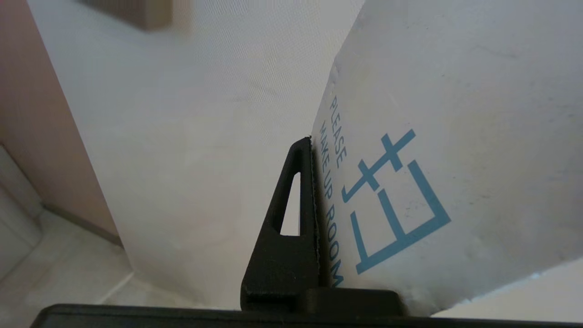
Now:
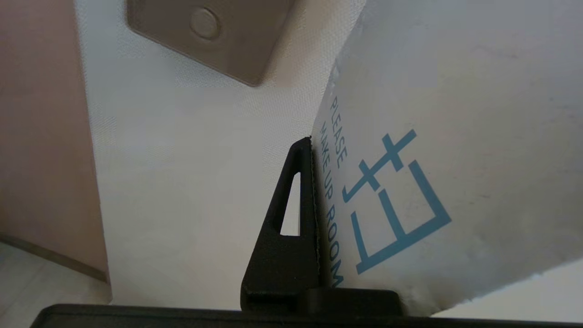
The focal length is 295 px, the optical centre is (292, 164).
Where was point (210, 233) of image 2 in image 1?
[178, 193]
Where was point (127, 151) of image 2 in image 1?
[92, 112]
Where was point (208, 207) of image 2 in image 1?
[167, 166]
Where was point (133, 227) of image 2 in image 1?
[120, 188]
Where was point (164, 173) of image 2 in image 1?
[124, 132]
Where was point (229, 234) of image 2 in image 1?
[193, 194]
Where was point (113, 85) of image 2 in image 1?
[62, 49]
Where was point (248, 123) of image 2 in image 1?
[166, 78]
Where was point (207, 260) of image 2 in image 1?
[187, 223]
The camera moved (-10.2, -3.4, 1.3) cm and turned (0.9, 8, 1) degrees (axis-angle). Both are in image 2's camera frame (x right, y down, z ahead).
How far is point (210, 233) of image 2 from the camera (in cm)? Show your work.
Match in image 1: (178, 193)
Lens distortion: small
Corrected for the turn = (178, 193) rotated by (-0.9, -8, -1) degrees = (128, 202)
Disparity in x = 128 - 210 = -82 px
Pixels from centre = 128 - 292 = -164 px
Depth = (focal length × move right - pixels from centre × move ahead) / disparity = (295 × (-10.2) - (-164) × 1.3) / (-82) = (-3009 - (-213.2)) / (-82) = -2795.8 / (-82) = 34.1 cm
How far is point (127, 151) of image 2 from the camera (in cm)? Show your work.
Match in image 1: (92, 112)
Lens distortion: small
Corrected for the turn = (92, 112) rotated by (-0.9, -8, -1) degrees = (25, 115)
Disparity in x = 25 - 127 = -102 px
Pixels from centre = 25 - 292 = -267 px
Depth = (focal length × move right - pixels from centre × move ahead) / disparity = (295 × (-10.2) - (-267) × 1.3) / (-102) = (-3009 - (-347.1)) / (-102) = -2661.9 / (-102) = 26.1 cm
